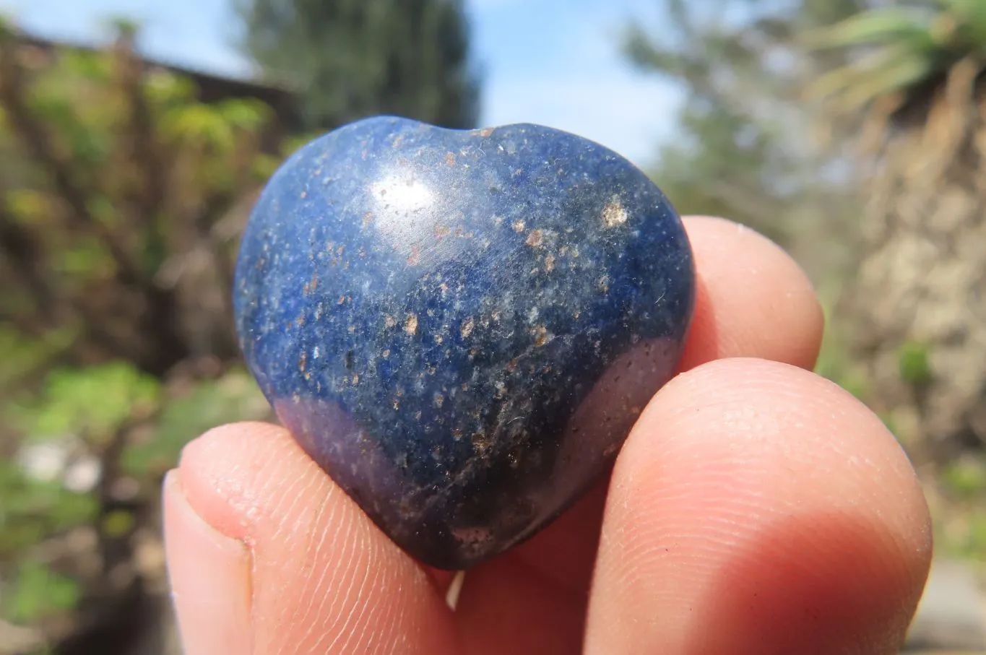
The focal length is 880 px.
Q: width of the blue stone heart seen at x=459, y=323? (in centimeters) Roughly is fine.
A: The blue stone heart seen at x=459, y=323: about 3 centimeters.
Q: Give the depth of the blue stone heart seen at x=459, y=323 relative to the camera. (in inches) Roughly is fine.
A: About 2 inches.
